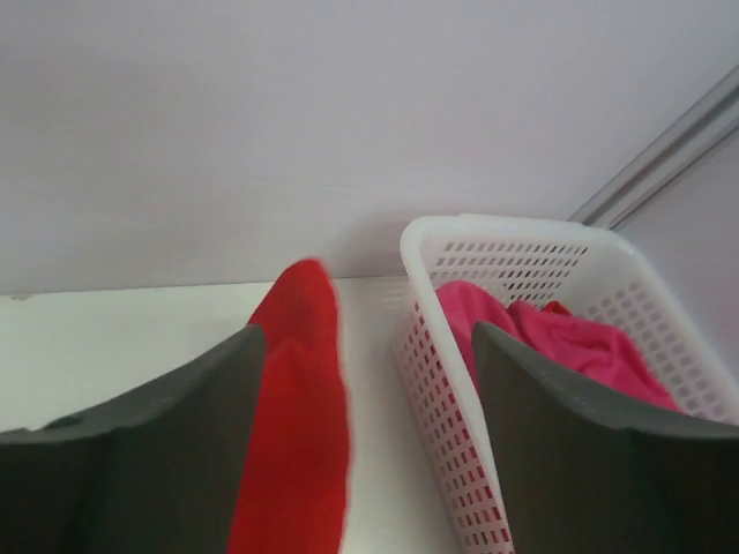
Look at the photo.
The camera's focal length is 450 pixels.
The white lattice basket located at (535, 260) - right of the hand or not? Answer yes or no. yes
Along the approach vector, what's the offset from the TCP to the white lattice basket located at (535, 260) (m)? 0.173 m
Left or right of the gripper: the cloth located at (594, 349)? right
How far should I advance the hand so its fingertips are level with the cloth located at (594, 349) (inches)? 3.6 in
